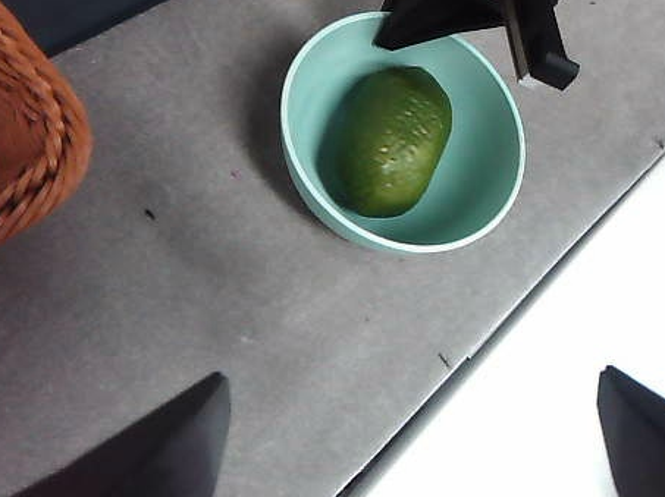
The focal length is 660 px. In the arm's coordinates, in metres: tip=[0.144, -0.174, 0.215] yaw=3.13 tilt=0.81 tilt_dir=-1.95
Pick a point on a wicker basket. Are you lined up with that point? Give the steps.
Wicker basket: at (12, 128)
Spot straight below the gripper: (267, 452)
Error right in the picture ≈ -0.109 m
Error up in the picture ≈ 0.111 m
Picture right, in the arm's axes = (cos(yaw), sin(yaw)) = (cos(3.13), sin(3.13)) = (-1.000, 0.012)
Picture up, in the arm's axes = (-sin(yaw), cos(yaw)) = (-0.012, -1.000)
Move = error right × picture right + error up × picture up = -0.109 × (-1.000, 0.012) + 0.111 × (-0.012, -1.000) = (0.108, -0.112) m
Target = tip + move = (0.144, -0.174) + (0.108, -0.112) = (0.252, -0.286) m
Distance to move = √(0.108² + (-0.112)²) = 0.156 m
Lined up (within 0.02 m)? 0.156 ≥ 0.02, so no
